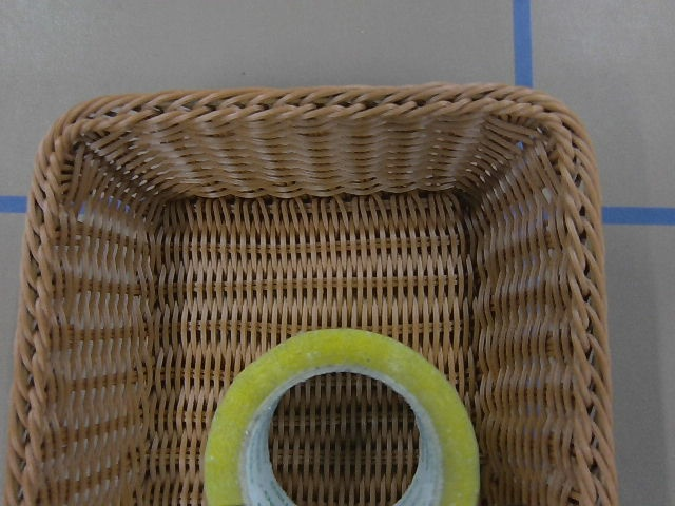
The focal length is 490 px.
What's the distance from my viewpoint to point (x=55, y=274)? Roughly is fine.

9 inches

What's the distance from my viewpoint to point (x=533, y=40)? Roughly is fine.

12 inches

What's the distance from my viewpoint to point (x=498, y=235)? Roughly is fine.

10 inches

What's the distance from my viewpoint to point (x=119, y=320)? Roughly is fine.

10 inches

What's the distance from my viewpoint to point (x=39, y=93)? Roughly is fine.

12 inches

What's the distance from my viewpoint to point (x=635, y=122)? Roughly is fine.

11 inches

